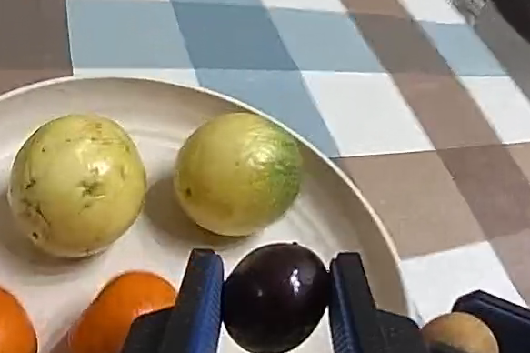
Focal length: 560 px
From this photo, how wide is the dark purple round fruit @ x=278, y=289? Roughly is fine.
0.03 m

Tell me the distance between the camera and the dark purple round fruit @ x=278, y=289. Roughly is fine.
0.12 m

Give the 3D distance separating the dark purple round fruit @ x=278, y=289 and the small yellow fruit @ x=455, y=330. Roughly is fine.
0.06 m

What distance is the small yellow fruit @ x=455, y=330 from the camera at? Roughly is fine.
0.15 m

